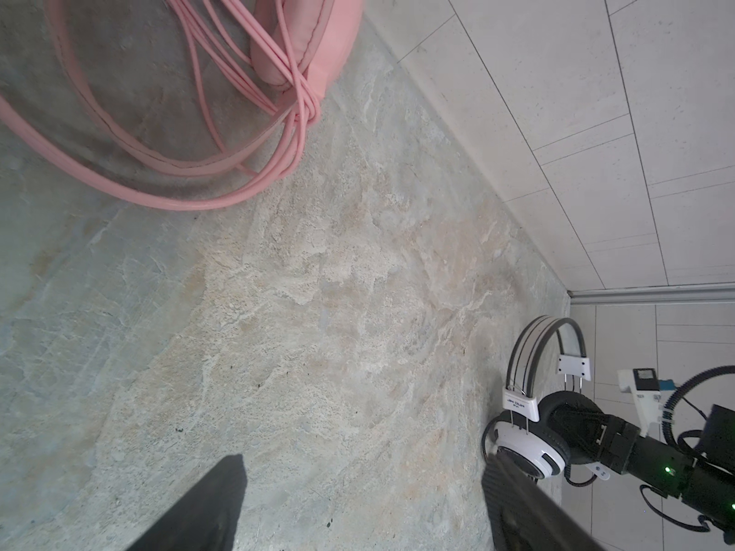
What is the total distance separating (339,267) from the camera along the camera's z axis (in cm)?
30.7

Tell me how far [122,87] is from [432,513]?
19.35 inches

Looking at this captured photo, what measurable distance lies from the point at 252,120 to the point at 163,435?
0.229 m

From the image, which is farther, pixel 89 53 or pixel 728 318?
pixel 728 318

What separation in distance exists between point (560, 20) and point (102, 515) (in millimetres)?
565

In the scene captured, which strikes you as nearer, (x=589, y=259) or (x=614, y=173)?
(x=614, y=173)

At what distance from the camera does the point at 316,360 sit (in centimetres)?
27.9

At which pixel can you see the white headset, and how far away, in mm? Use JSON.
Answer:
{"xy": [530, 443], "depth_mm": 426}

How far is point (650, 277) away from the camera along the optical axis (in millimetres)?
744

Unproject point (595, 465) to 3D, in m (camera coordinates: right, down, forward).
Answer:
(0.337, 0.262, 0.443)

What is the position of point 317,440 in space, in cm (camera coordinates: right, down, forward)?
(-4.6, 14.0, 27.1)

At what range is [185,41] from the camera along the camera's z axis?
0.230m

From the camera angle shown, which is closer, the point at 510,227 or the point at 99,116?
the point at 99,116

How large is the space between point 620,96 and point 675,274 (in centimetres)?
53.0

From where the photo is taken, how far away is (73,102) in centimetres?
18.4

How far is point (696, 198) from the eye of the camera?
1.695 feet

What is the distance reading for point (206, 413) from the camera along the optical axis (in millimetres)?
213

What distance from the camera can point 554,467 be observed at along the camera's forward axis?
0.422 meters
